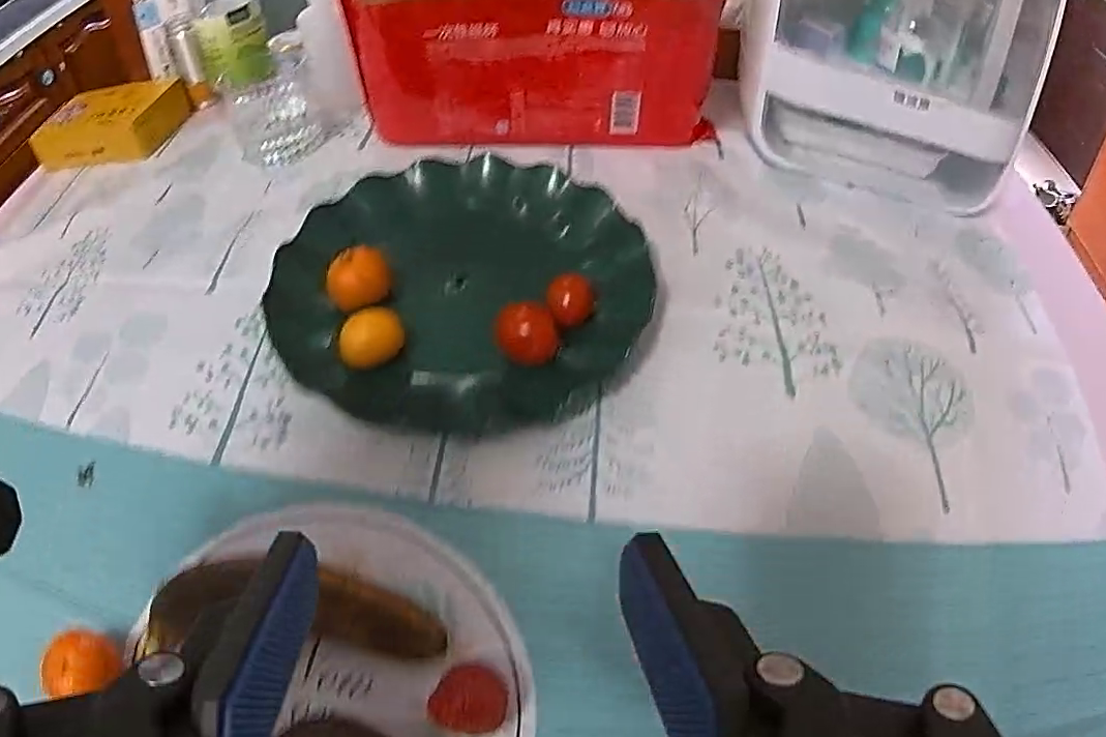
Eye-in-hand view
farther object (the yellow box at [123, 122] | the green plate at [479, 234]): The yellow box.
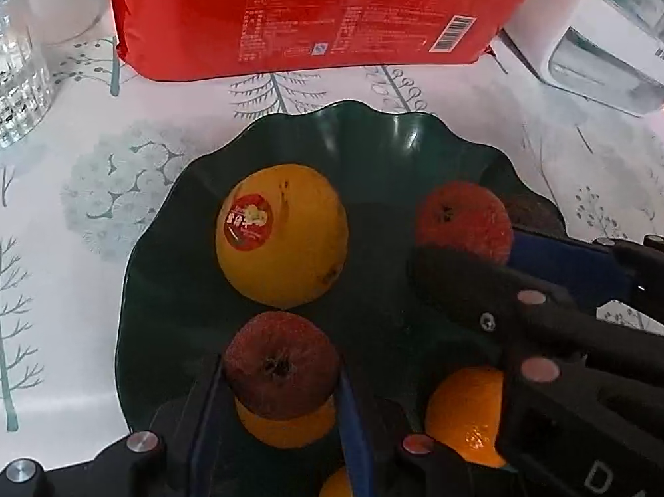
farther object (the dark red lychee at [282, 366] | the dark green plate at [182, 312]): The dark green plate.
